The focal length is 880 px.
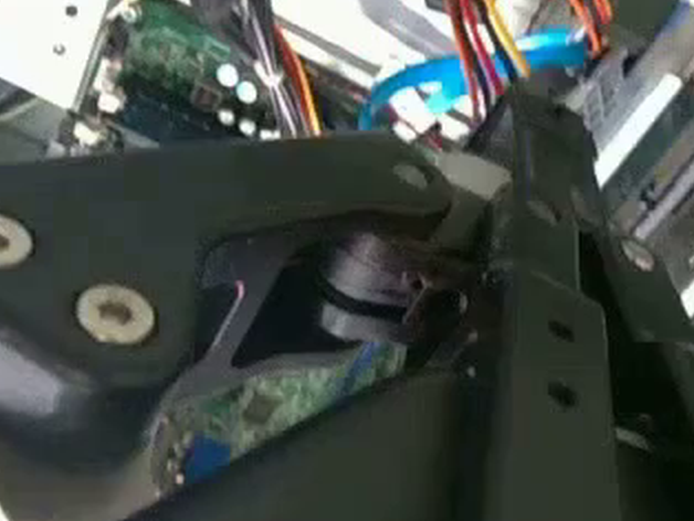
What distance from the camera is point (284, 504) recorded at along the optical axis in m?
0.069

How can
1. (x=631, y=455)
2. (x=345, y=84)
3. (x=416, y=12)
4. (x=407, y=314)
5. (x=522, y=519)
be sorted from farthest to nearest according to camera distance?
1. (x=345, y=84)
2. (x=416, y=12)
3. (x=407, y=314)
4. (x=631, y=455)
5. (x=522, y=519)

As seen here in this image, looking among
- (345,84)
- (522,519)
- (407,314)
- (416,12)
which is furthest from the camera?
(345,84)

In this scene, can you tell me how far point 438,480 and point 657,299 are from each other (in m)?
0.052

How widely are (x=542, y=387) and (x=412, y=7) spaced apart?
290 mm

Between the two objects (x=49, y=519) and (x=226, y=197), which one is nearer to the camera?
(x=49, y=519)

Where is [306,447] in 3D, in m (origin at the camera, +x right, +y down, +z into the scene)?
(-0.003, 0.015, 0.075)

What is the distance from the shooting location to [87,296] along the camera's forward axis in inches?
2.95

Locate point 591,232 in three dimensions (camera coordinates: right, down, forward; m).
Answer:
(0.035, -0.004, 0.122)

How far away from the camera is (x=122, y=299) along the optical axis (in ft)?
0.251

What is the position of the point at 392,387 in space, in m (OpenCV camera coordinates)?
(0.004, 0.012, 0.084)

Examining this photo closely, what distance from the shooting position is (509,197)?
0.114 metres

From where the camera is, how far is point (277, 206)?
0.313 ft

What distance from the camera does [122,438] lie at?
73 millimetres

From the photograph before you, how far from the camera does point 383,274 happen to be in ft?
0.358

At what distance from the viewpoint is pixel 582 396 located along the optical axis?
81mm

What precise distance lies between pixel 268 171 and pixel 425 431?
0.117ft

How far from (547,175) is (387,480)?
0.213 feet

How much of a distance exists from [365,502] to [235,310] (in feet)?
0.116

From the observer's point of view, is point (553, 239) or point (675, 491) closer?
point (675, 491)

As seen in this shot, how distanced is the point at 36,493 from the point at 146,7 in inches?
12.02

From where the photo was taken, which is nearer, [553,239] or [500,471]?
[500,471]

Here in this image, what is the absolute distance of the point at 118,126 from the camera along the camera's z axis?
0.369 metres
